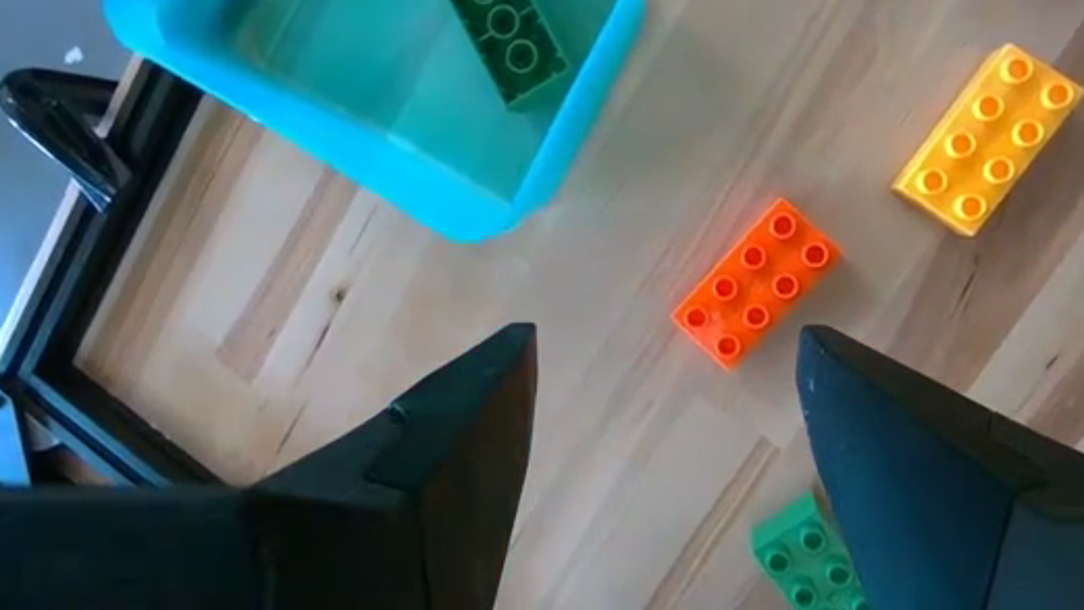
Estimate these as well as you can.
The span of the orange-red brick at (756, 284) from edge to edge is 3 cm.
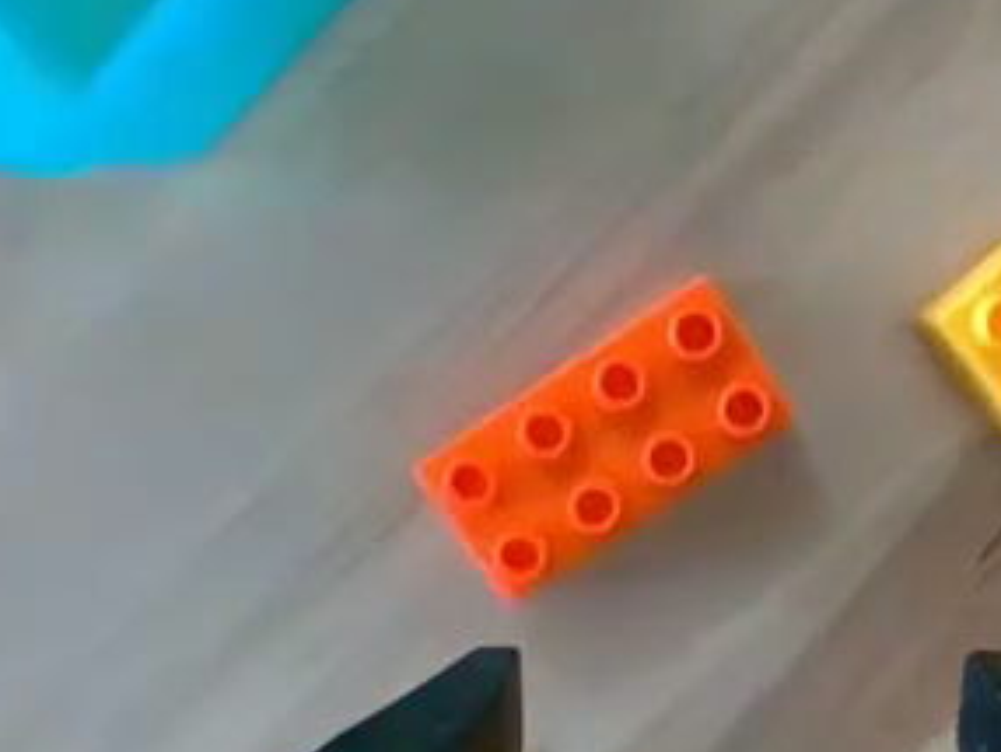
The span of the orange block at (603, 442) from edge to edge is 3 cm.
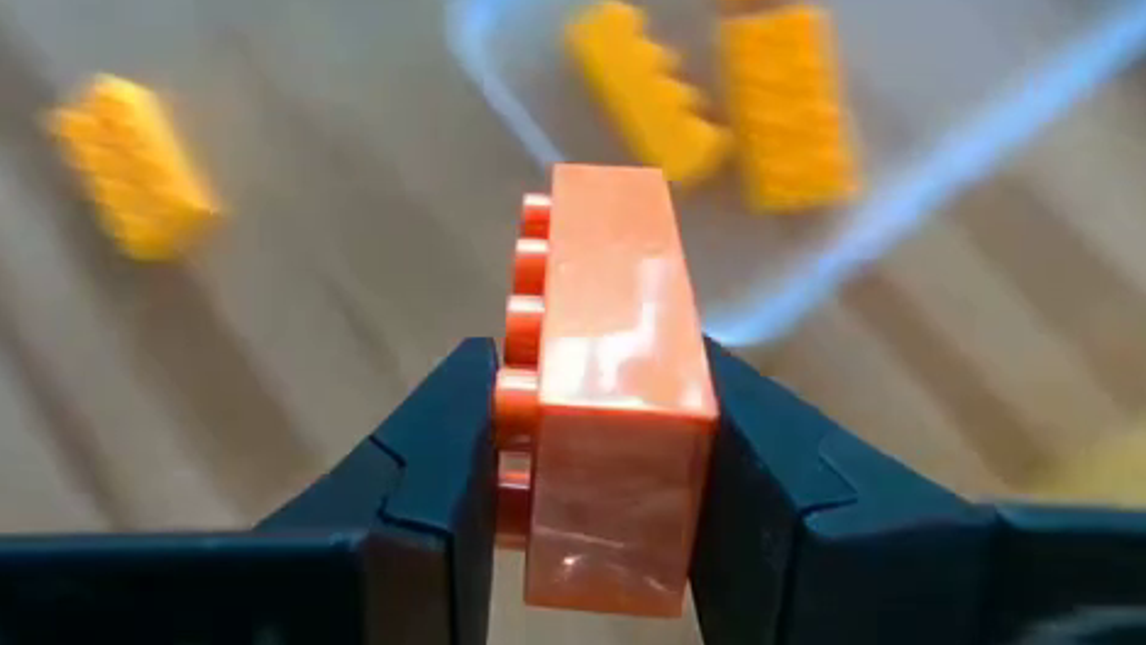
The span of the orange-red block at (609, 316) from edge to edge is 2 cm.
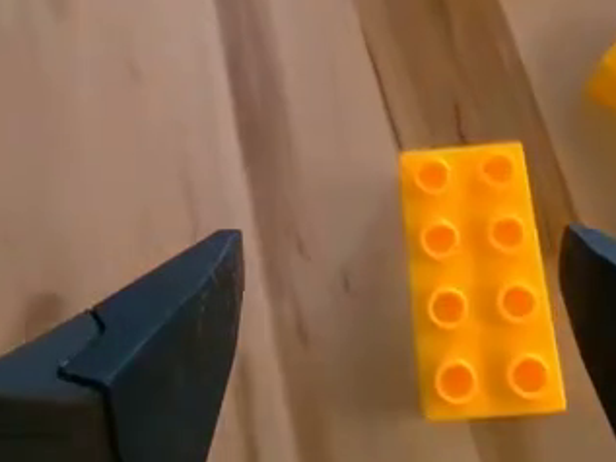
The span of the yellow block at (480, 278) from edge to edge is 3 cm.
